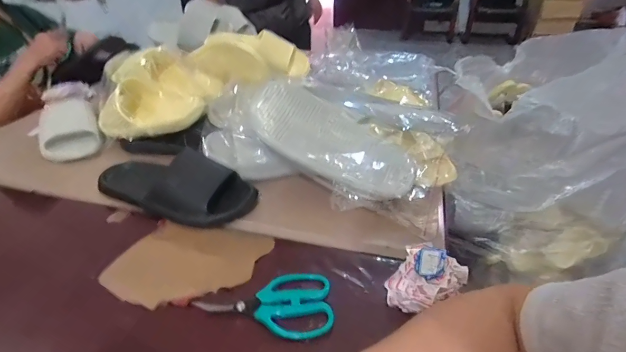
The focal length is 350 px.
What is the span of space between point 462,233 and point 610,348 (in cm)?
83.5

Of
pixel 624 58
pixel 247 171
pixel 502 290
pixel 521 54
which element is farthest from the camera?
pixel 521 54

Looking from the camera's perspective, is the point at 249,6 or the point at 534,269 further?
the point at 249,6

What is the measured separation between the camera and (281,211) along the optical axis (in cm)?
55.5

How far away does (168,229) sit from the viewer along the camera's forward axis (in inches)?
20.19

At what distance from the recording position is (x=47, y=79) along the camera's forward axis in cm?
107.8

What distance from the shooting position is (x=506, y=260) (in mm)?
986

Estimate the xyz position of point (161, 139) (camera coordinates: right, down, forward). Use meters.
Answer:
(-0.281, -0.067, 0.653)

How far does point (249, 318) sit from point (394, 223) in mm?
226

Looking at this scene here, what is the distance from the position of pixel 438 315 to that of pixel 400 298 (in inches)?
2.66

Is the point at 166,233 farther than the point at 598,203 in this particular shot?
No

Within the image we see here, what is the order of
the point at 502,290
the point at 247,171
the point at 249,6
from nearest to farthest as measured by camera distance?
1. the point at 502,290
2. the point at 247,171
3. the point at 249,6

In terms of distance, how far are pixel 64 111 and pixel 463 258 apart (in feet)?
3.521

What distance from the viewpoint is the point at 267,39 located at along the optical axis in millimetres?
796

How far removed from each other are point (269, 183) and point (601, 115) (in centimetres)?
76.7

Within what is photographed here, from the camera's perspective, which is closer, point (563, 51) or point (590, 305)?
point (590, 305)

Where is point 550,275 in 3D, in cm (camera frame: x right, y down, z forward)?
(66.5, 27.8, 98.7)

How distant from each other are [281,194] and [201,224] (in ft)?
0.420

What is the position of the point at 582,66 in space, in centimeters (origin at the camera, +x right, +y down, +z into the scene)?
(81.7, -33.2, 107.0)

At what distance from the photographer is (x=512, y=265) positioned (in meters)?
0.992

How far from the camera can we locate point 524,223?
97.2 cm

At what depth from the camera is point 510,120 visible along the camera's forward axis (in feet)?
2.615

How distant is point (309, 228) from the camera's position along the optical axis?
20.85 inches
